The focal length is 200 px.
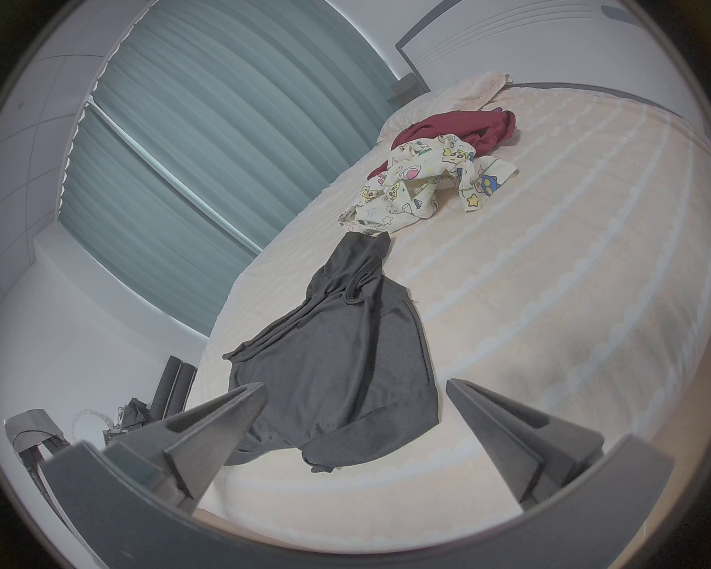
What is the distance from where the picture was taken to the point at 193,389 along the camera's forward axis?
0.741 m

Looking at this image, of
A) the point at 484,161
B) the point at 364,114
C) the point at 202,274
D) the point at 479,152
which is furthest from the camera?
the point at 202,274

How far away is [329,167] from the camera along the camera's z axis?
1.394m

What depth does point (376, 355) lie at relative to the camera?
0.821ft

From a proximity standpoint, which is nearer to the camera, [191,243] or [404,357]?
[404,357]

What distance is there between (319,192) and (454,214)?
1.414m

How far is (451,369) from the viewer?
0.184 meters

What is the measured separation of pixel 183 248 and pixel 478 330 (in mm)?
2241

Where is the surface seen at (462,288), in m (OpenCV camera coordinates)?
(0.134, 0.005, 0.229)

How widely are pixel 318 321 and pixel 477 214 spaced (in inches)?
13.32

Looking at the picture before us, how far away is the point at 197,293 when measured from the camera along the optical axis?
1.812m

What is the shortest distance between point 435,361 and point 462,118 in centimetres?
49.9

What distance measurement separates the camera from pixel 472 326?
0.196 metres

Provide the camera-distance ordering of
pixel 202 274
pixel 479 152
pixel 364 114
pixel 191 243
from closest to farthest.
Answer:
pixel 479 152 → pixel 364 114 → pixel 191 243 → pixel 202 274

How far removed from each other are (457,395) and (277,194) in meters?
1.701

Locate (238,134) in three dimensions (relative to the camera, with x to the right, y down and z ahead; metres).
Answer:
(-0.848, -1.100, 1.091)

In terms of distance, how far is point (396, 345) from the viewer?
24.0 centimetres

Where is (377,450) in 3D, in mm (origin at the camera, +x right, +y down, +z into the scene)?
(25, 175, 169)

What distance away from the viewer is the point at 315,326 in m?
0.369

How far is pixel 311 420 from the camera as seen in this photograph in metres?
0.244

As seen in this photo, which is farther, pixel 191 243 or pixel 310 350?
pixel 191 243

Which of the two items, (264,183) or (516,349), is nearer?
(516,349)

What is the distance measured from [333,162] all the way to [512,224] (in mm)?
1494
